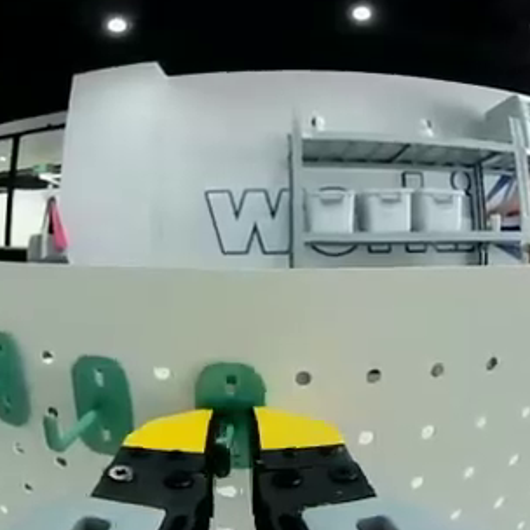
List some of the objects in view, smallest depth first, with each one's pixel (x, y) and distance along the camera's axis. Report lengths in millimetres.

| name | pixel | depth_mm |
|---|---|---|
| white storage bin | [433, 210] | 1861 |
| white storage bin | [387, 210] | 1920 |
| white storage bin | [330, 210] | 1962 |
| grey metal shelf | [318, 149] | 2134 |

